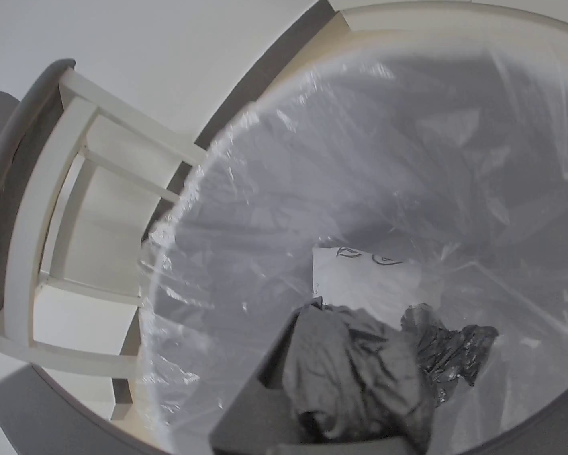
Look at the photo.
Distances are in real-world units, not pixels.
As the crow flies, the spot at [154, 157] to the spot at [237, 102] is 35 cm.
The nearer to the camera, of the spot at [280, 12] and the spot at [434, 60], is the spot at [434, 60].
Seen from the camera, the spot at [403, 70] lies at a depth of 5 cm.
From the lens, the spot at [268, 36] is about 54 cm away.
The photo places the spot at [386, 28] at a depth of 36 cm.
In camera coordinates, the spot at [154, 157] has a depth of 65 cm.
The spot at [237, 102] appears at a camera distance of 65 cm.
